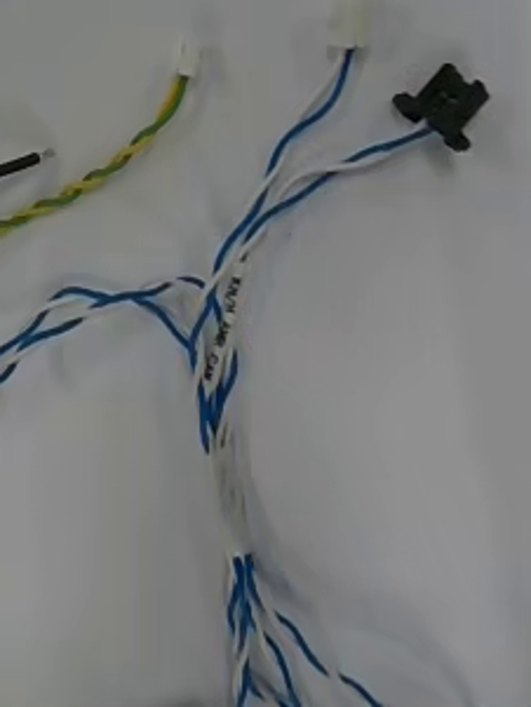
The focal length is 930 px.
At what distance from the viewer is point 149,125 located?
14.8 centimetres

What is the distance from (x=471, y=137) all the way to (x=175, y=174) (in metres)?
0.05

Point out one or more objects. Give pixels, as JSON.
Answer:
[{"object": "blue-and-white cable", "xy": [219, 407]}]

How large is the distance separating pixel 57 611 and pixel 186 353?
55 mm

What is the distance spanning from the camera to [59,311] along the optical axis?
158 mm

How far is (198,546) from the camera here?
16.5cm

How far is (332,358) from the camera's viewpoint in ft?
0.51

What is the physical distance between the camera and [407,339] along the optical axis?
0.501ft

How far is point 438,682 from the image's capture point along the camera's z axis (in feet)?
0.55

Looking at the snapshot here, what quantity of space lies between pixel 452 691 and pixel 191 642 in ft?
0.15

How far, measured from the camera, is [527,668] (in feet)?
0.54

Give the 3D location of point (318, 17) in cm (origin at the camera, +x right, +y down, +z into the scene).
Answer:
(0.8, -5.3, 14.1)

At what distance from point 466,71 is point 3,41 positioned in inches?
2.93

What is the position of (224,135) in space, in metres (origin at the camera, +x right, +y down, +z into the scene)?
(-0.007, -0.035, 0.148)

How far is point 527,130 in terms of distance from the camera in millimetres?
143

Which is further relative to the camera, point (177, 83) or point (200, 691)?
point (200, 691)

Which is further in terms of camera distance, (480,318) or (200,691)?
(200,691)
